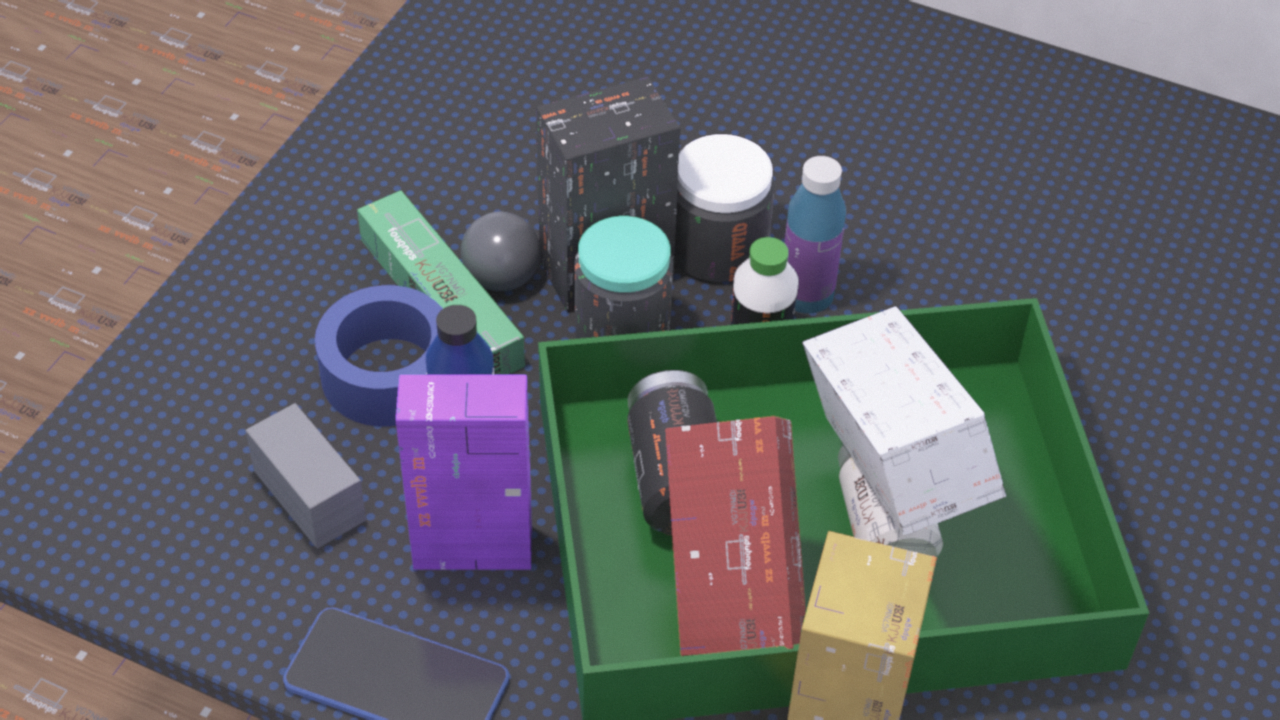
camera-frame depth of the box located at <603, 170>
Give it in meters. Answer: 1.55 m.
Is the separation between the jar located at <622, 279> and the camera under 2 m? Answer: Yes.
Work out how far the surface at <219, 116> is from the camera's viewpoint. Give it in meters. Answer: 2.79 m.
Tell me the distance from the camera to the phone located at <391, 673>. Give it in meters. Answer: 1.42 m.
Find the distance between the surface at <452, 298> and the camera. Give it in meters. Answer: 1.61 m.
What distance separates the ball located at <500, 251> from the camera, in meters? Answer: 1.62 m.
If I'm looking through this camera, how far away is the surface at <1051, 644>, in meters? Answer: 1.40 m.
